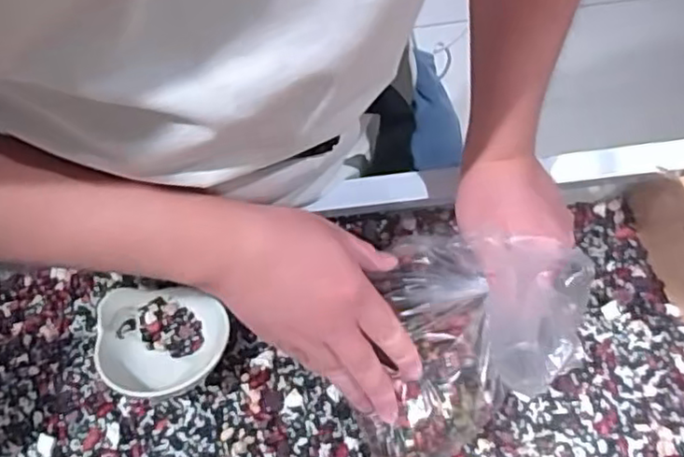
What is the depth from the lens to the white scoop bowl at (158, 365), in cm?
53.5
